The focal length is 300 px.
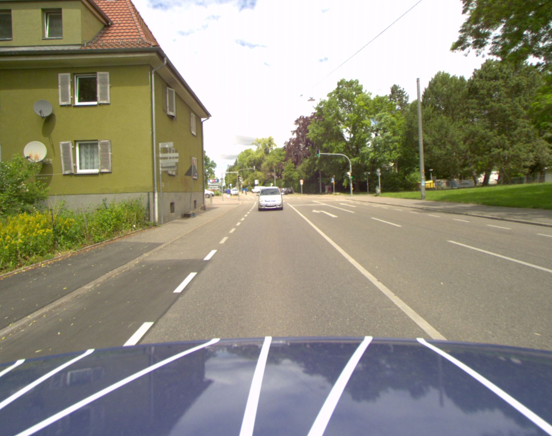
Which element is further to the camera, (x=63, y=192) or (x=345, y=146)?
(x=345, y=146)

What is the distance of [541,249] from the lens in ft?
24.4

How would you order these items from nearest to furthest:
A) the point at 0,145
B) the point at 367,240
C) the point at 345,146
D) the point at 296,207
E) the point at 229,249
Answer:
the point at 229,249 → the point at 367,240 → the point at 0,145 → the point at 296,207 → the point at 345,146

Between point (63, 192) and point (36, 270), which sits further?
point (63, 192)

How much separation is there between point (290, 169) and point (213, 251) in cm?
5487

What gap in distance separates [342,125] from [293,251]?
47.7 metres

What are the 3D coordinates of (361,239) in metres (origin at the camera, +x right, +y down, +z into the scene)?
(2.56, 0.61, 9.04)

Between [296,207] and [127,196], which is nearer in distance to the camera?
[127,196]

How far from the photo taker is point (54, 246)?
23.2 feet

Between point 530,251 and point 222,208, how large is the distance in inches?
768

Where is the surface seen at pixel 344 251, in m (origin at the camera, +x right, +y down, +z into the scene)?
(1.69, 0.81, 7.52)

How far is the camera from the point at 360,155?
45.1 metres

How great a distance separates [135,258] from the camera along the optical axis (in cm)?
725

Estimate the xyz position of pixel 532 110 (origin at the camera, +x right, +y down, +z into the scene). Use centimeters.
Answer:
(1030, -434, 1180)

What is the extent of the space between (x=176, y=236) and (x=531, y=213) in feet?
49.5

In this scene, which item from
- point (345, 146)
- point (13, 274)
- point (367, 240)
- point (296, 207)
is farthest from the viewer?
point (345, 146)

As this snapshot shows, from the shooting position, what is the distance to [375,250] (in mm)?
7584

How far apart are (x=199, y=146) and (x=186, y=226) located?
8.08m

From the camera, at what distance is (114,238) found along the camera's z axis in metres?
9.20

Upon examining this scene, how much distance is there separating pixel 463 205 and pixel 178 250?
18.2 m

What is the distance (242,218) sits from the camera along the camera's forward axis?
53.3 feet

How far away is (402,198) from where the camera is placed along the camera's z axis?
28.1 metres

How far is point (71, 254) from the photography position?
7102 mm
